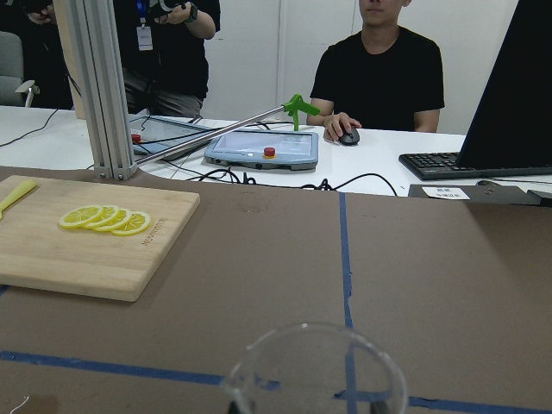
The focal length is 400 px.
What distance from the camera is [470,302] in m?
0.467

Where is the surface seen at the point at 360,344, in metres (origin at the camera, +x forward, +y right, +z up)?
(0.395, 0.083, -0.138)

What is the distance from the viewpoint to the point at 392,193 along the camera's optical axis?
92.9 cm

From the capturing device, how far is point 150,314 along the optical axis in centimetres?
43.3

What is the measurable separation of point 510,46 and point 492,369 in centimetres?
47.4

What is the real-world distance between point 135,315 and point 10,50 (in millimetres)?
2530

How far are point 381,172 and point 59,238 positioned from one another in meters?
0.765

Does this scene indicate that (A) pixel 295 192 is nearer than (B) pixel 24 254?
No

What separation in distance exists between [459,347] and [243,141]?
0.826m

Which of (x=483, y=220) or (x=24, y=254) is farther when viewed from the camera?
(x=483, y=220)

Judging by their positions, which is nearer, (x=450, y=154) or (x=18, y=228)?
(x=18, y=228)

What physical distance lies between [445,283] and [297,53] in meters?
2.157

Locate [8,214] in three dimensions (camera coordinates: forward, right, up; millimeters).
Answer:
(565, -382, -12)

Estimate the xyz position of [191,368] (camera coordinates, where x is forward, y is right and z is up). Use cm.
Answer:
(37.4, -8.0, -15.3)

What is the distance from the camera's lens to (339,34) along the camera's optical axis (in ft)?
7.643

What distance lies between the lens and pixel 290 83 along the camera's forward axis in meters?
2.483

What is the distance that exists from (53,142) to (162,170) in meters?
0.393

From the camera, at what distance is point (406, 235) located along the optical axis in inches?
23.10

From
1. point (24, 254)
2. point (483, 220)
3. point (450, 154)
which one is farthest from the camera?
point (450, 154)

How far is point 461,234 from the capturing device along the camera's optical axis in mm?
596

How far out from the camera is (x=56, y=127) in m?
1.252

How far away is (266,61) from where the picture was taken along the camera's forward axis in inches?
95.80

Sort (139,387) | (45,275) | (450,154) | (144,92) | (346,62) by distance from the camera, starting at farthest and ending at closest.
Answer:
(144,92), (346,62), (450,154), (45,275), (139,387)
